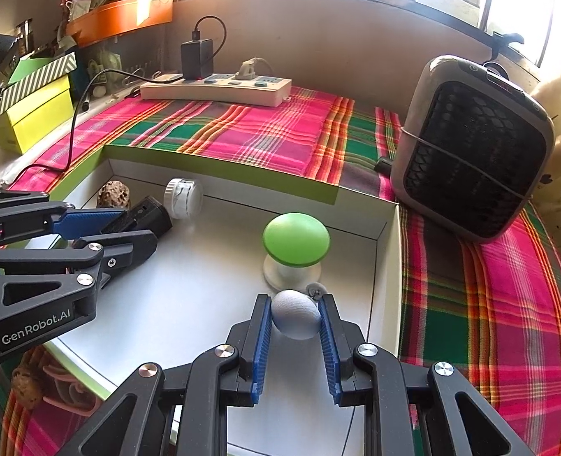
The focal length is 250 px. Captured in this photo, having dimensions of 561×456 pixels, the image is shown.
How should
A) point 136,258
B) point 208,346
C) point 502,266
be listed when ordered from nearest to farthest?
point 208,346 → point 136,258 → point 502,266

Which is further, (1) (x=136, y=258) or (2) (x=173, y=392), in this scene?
(1) (x=136, y=258)

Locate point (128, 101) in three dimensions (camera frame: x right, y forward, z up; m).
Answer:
(-0.280, 0.361, 0.234)

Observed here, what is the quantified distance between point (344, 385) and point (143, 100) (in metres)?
0.471

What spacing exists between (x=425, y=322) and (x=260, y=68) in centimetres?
45.6

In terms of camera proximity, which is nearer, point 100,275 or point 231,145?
point 100,275

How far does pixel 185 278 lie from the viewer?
0.449 ft

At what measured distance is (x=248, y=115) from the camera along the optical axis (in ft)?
0.955

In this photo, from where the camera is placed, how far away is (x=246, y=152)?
228 mm

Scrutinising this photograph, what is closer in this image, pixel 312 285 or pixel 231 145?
pixel 312 285

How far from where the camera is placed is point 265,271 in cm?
14.2

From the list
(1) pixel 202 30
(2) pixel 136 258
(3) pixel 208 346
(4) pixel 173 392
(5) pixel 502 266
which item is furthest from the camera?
(1) pixel 202 30

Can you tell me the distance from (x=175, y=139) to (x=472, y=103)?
0.271 metres

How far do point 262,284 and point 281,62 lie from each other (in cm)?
46.5

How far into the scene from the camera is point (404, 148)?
0.166 m

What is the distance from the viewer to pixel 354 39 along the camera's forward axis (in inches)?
13.82

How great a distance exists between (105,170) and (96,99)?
1.300ft

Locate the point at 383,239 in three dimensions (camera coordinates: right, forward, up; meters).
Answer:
(0.063, 0.146, -0.007)

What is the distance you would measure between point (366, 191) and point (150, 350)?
0.194 meters

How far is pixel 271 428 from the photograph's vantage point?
0.088 meters

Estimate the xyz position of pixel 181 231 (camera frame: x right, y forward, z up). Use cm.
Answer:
(-6.6, 15.9, -0.2)

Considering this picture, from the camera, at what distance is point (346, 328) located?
0.297 ft

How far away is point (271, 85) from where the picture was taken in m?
0.314
